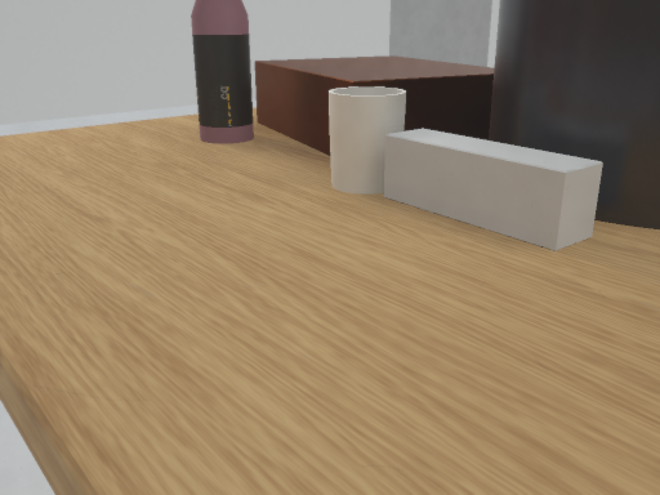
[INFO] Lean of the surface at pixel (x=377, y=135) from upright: 2°
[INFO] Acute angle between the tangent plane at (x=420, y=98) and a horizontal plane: 90°
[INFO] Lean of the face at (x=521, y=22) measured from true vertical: 0°
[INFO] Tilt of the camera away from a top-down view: 69°
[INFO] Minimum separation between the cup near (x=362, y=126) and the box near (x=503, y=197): 0.7 centimeters
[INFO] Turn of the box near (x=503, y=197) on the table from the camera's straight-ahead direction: 38°
